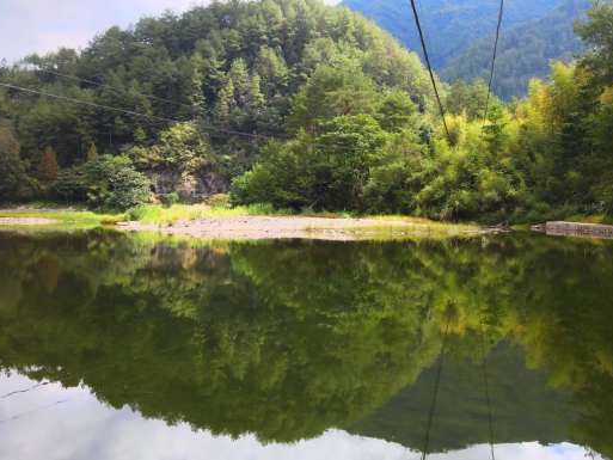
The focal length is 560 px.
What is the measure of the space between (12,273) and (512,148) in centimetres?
2914

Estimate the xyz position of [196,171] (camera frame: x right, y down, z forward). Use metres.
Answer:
(-13.30, -7.08, 67.15)

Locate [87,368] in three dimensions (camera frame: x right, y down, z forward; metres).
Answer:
(-2.06, 1.30, 5.20)

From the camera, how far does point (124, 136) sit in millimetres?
72168

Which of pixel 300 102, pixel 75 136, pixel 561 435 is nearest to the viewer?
pixel 561 435

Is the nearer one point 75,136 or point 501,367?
point 501,367

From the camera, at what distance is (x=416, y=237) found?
989 inches

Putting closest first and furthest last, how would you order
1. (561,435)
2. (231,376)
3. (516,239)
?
1. (561,435)
2. (231,376)
3. (516,239)

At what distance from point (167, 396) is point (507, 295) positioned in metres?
6.27

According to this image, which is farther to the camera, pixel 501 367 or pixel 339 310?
pixel 339 310

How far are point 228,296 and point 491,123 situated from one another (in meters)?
29.5

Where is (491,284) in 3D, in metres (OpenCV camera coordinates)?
(3.35, 0.99, 10.17)

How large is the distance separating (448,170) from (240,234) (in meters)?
13.7

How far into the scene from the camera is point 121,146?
70.9 metres

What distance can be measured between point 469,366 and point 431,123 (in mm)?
40260

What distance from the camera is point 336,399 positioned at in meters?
4.36

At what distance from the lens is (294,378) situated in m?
4.80

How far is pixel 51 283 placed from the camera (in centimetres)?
1103

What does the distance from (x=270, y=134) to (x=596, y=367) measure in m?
66.6

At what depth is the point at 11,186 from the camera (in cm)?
6229

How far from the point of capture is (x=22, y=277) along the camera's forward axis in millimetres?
11841

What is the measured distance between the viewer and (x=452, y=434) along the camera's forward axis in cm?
367

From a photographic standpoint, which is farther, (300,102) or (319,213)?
(300,102)
